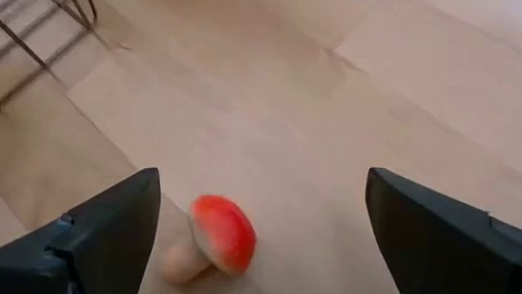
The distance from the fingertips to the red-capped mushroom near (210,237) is 1.0 inches.
